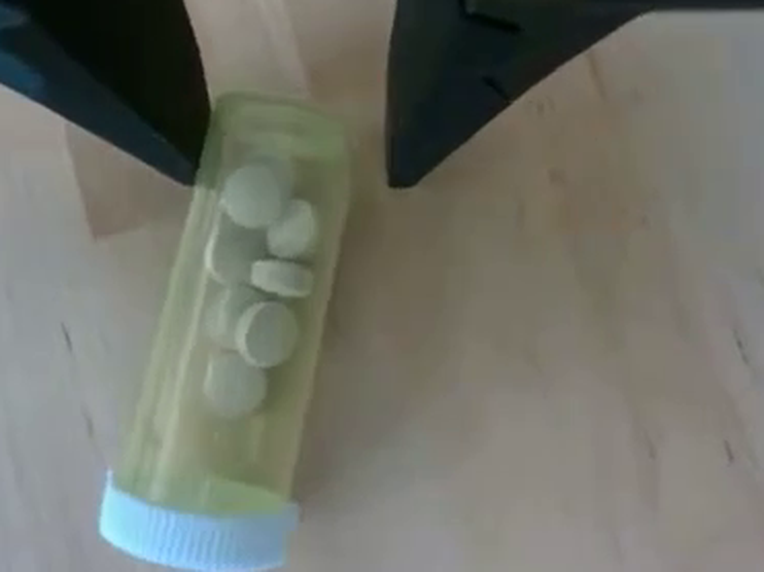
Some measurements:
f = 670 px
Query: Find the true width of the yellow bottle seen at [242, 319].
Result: 0.02 m
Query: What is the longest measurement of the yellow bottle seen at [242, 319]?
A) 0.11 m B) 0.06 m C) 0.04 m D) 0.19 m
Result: B
